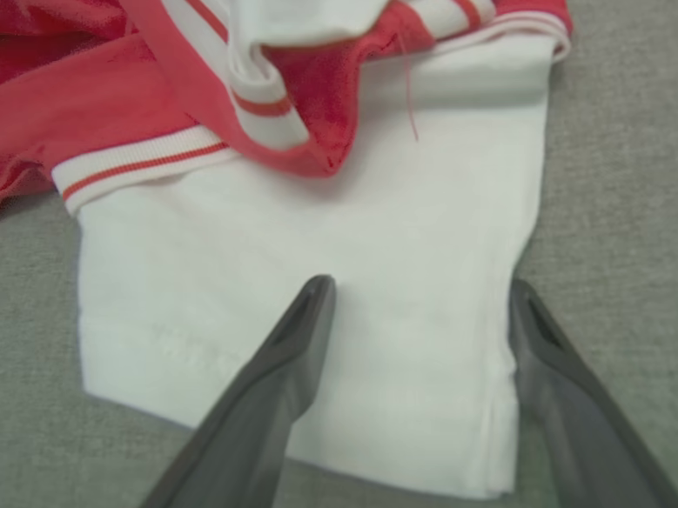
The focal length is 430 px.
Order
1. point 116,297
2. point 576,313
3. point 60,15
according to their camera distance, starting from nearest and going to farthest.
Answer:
1. point 576,313
2. point 116,297
3. point 60,15

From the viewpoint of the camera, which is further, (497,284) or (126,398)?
(126,398)

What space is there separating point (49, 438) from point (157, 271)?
5.4 cm

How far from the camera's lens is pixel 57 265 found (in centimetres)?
15.1

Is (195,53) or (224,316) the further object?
(195,53)

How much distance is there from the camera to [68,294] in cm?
14.3

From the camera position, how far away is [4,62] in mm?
221

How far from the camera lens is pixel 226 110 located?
0.129 metres

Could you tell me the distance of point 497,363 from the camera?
0.084 meters

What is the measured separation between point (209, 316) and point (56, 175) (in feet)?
0.224

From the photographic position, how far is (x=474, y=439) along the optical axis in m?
0.080

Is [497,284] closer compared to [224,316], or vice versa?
[497,284]

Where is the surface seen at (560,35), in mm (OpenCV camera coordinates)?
(55, -55, 99)

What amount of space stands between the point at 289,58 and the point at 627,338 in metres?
0.094

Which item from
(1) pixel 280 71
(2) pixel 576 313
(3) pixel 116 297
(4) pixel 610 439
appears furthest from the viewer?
(3) pixel 116 297

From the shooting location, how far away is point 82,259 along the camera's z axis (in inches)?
5.23

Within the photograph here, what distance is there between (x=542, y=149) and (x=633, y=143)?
21 mm

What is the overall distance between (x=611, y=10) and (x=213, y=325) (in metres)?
0.140

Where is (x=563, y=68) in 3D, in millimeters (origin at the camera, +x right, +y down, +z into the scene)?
(60, -51, 107)

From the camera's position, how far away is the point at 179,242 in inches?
4.92

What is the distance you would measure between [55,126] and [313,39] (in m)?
0.120

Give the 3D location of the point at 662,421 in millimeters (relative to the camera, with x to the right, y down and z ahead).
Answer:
(57, 30, 65)

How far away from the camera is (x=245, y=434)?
70 millimetres
